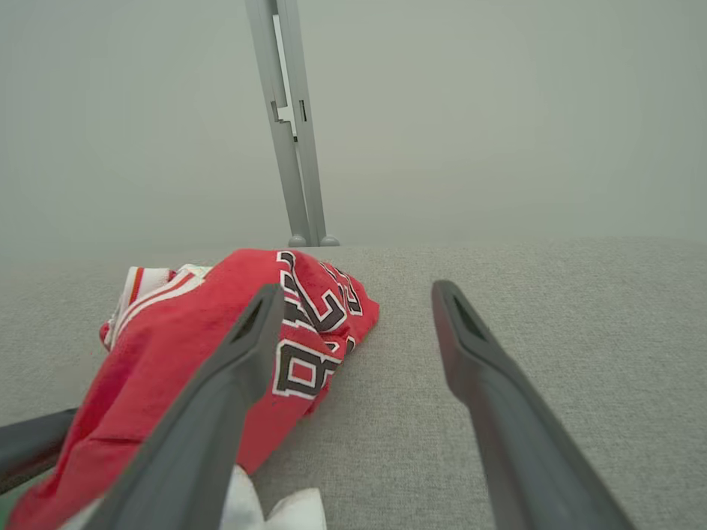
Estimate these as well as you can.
Which of the spot at pixel <654, 339> and the spot at pixel <190, 91> is at the greater distance from the camera?
=> The spot at pixel <190, 91>
Which of the spot at pixel <40, 94> and the spot at pixel <672, 285> is at the greater distance from the camera?
=> The spot at pixel <40, 94>
Which of the spot at pixel <136, 437> and the spot at pixel <415, 95> is at the greater distance from the camera?
=> The spot at pixel <415, 95>
